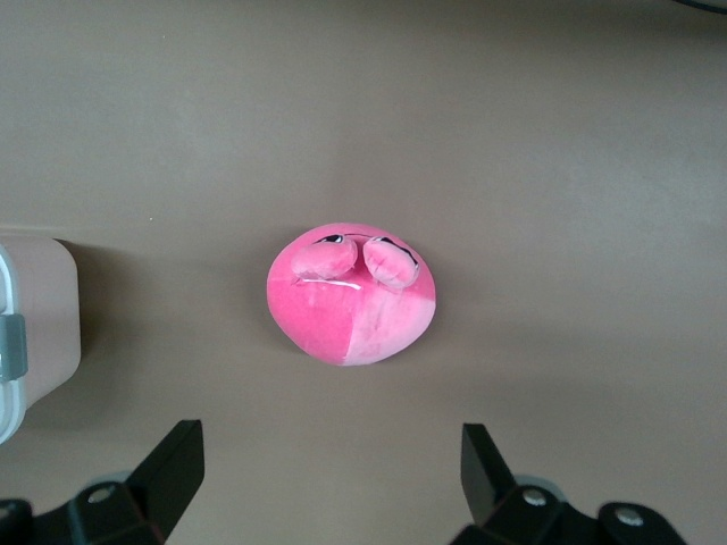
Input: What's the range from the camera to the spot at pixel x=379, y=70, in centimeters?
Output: 52.8cm
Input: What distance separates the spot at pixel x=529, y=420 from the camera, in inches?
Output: 23.1in
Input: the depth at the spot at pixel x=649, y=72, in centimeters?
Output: 52.5cm
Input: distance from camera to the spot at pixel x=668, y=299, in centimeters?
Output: 56.2cm
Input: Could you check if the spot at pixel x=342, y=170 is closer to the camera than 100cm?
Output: yes
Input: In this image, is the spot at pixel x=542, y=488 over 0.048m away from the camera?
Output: yes
